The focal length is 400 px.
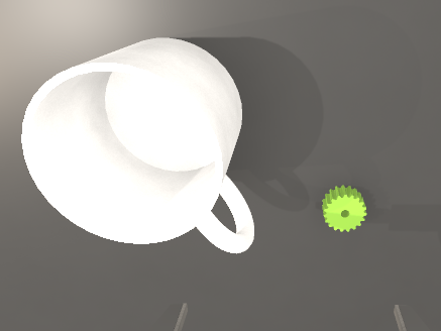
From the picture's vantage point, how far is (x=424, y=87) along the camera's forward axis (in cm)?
20.9

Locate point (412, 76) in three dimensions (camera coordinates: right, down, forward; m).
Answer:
(0.107, -0.050, 0.208)

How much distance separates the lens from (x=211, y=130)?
0.160 metres

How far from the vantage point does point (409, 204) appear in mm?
239

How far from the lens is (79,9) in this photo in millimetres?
226

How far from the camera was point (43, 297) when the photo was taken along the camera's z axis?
31.4 cm

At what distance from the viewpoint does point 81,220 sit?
18.7 cm

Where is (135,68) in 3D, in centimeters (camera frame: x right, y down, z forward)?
(-2.9, -3.5, 15.5)

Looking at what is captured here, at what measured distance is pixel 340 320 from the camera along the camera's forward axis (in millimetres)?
286

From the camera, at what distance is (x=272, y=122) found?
0.232 meters

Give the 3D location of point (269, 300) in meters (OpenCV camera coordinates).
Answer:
(0.037, 0.100, 0.288)

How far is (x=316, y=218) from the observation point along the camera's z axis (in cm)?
25.4

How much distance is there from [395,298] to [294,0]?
0.215m
